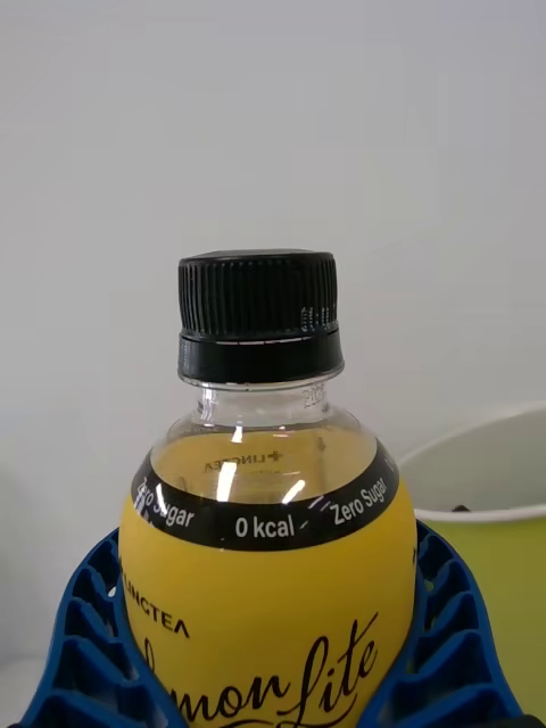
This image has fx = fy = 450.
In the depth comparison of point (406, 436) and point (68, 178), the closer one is point (406, 436).
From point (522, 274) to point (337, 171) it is 18.9 cm.
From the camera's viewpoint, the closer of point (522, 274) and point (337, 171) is point (522, 274).
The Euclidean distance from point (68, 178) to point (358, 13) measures 36.5 cm.
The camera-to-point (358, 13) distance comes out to 39.4 cm.
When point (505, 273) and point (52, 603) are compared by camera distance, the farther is point (52, 603).
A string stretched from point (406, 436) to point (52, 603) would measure 67.3 cm.
